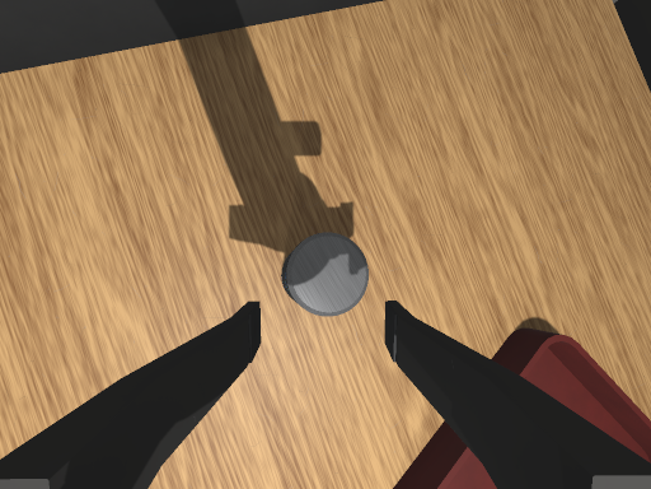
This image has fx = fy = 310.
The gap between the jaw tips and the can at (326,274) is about 0.107 metres.
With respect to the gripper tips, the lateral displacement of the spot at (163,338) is 0.175 metres left.
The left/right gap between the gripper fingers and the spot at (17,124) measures 0.331 metres left.
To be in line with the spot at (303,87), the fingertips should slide 0.025 metres left.
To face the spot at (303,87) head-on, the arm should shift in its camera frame up.
